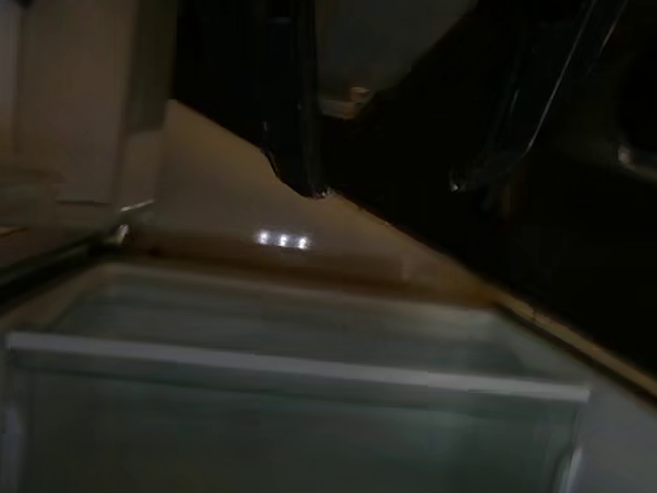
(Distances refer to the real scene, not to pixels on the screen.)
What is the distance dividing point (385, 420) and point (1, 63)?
34.9cm

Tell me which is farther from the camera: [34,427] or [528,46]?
[34,427]

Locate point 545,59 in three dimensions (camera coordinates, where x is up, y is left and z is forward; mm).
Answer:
(26, -30, 71)

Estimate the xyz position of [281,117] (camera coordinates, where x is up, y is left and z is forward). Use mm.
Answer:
(21, 8, 85)

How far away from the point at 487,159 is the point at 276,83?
3.9 cm

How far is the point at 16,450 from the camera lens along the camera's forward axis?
14.51 inches

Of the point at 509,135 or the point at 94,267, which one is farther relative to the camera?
the point at 94,267

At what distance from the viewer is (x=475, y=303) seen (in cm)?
60.9

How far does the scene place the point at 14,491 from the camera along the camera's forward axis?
1.233 ft

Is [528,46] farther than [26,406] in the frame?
No

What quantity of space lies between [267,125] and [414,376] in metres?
0.337

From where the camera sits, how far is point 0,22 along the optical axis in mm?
265

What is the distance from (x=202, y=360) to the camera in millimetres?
363

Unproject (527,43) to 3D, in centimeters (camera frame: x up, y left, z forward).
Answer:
(2.8, -2.7, 7.0)

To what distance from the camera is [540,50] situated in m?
0.070

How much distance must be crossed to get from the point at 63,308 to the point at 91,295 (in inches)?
2.51

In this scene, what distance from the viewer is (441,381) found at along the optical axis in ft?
1.294

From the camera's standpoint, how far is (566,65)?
2.79 inches

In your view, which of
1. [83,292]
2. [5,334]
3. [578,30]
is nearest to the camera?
[578,30]

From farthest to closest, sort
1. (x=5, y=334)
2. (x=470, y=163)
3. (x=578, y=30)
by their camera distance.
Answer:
1. (x=5, y=334)
2. (x=470, y=163)
3. (x=578, y=30)

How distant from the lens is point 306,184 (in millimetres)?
99

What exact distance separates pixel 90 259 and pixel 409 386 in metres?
0.372

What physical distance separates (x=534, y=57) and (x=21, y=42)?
29.1 cm
